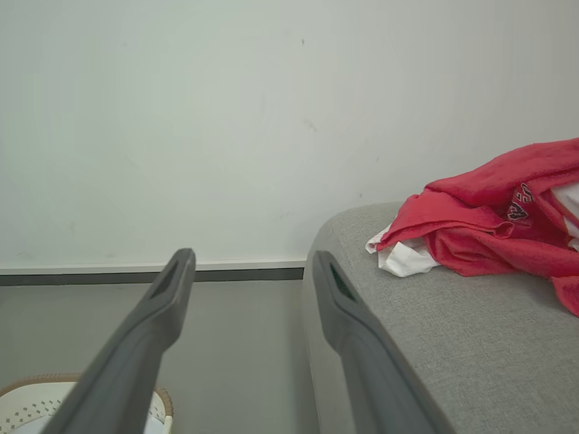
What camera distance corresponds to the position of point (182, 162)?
698 mm

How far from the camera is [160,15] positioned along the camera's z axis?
1.878 ft

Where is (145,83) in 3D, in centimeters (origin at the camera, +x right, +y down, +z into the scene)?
(-30.6, -28.5, 61.9)

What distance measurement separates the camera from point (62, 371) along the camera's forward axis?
1.863 ft

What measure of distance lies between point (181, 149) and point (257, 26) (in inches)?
11.74

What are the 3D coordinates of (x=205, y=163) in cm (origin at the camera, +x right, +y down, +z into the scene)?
(-20.2, -12.8, 70.4)

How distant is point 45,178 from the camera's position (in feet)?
2.240

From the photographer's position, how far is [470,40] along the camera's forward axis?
0.636 m

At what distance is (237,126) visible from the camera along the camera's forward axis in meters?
0.675

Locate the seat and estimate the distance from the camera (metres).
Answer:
[454,338], 0.259 metres

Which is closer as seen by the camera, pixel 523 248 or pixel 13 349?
pixel 523 248

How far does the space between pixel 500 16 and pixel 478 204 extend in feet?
1.673

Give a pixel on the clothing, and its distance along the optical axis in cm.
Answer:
[528, 234], 30.9 cm

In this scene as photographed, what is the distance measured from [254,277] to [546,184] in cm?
69.3

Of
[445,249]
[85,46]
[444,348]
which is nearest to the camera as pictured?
[444,348]

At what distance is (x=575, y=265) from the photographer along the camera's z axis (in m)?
0.256

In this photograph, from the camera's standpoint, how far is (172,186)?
0.721 metres

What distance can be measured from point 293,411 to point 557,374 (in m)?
0.439

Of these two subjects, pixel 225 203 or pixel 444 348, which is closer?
pixel 444 348
